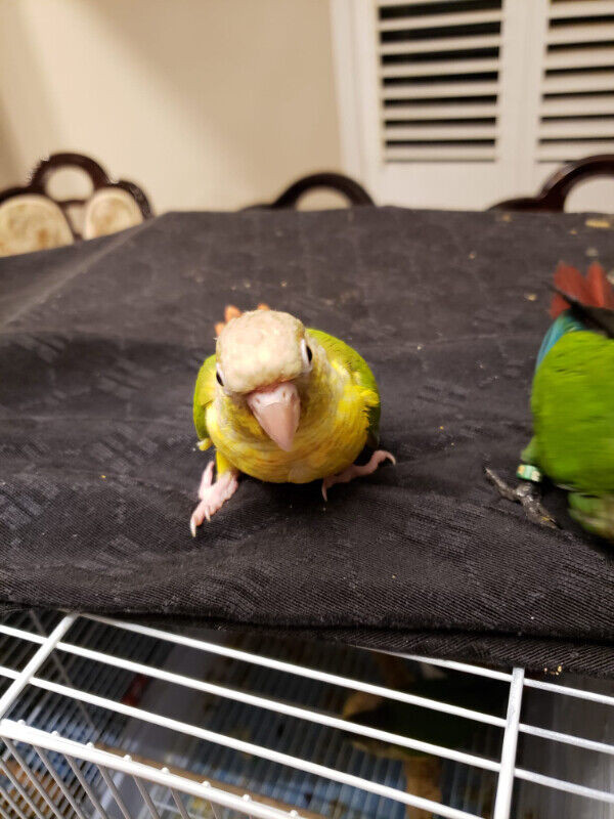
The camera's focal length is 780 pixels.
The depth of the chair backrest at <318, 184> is 147 cm.
